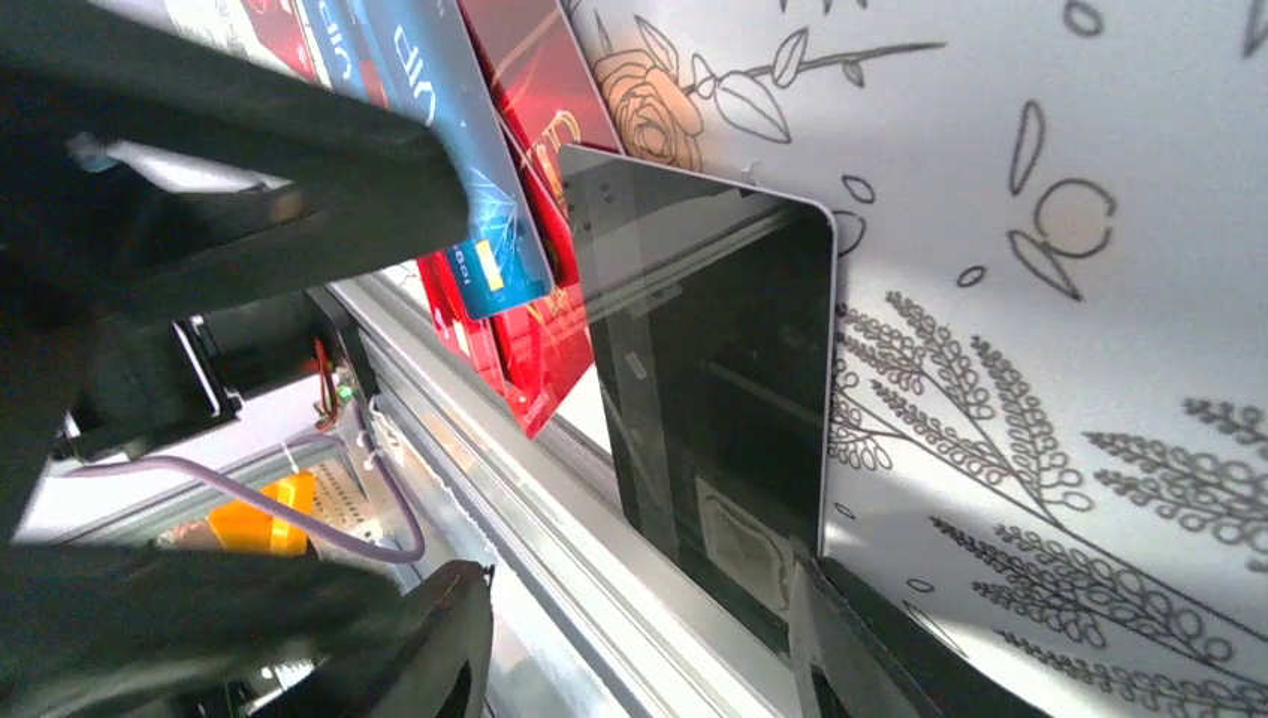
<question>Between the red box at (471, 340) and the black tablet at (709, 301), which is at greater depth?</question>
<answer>red box</answer>
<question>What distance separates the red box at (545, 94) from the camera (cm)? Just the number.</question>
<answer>10.2</answer>
